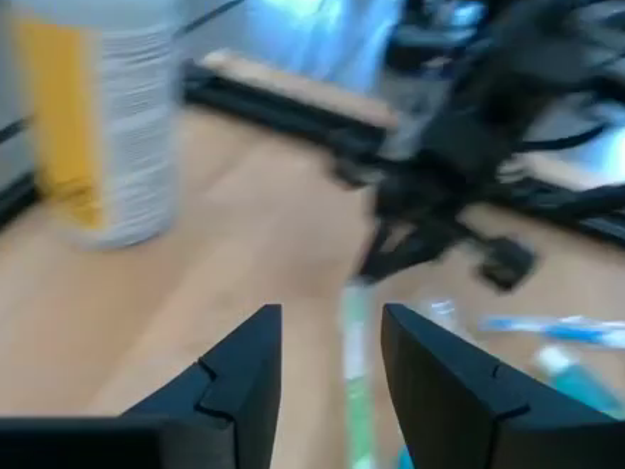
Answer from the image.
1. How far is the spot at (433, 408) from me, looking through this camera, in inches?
3.1 inches
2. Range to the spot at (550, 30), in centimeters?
31.0 centimeters
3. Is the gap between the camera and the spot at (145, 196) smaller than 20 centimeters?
no
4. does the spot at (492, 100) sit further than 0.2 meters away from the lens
yes
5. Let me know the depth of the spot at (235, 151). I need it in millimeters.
525 millimeters
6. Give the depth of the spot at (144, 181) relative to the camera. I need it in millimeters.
351 millimeters
